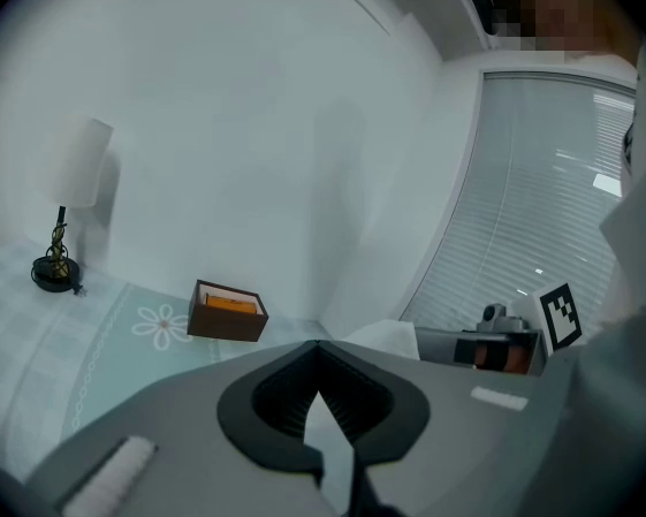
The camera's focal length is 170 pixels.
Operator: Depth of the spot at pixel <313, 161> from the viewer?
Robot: About 53.1 centimeters
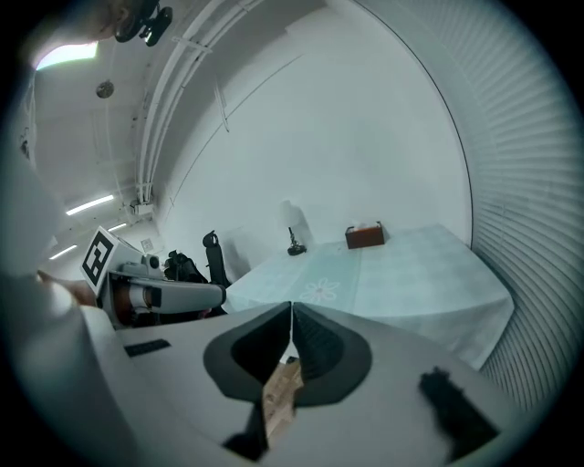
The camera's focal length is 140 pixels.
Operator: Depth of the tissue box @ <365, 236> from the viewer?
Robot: About 68.1 centimeters
